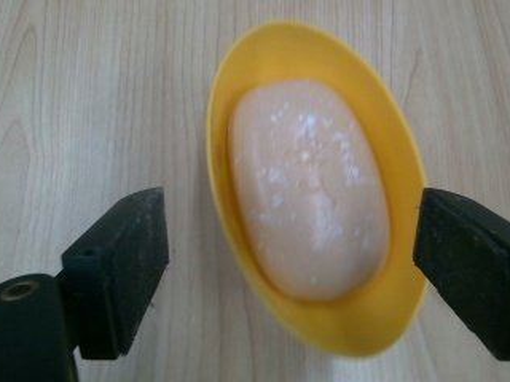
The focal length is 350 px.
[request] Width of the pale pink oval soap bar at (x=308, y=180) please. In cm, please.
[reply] I'd say 5.6 cm.
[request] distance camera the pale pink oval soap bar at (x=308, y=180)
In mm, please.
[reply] I'd say 128 mm.
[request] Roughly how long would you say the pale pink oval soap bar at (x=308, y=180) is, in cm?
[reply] Looks like 8.7 cm.
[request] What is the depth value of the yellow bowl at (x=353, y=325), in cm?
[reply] It's roughly 12.3 cm from the lens.
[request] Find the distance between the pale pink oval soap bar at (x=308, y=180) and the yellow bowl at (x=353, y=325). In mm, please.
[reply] Around 54 mm, point to point.
